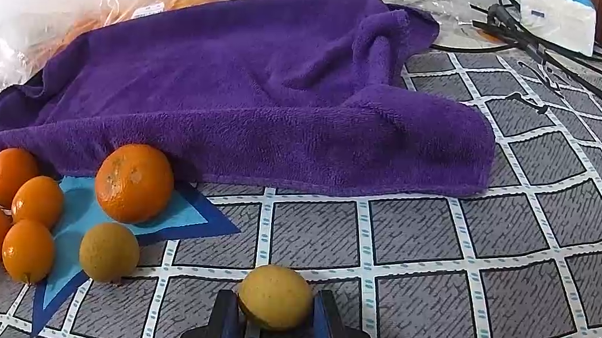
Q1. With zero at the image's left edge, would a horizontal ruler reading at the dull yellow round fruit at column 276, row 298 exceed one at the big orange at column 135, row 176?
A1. yes

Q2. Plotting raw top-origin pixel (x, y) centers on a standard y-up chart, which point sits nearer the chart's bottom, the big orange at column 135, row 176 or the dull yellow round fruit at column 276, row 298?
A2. the big orange

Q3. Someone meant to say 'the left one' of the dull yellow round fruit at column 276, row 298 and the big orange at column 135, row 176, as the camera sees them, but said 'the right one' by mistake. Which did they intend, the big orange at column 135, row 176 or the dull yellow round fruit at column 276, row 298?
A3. the big orange

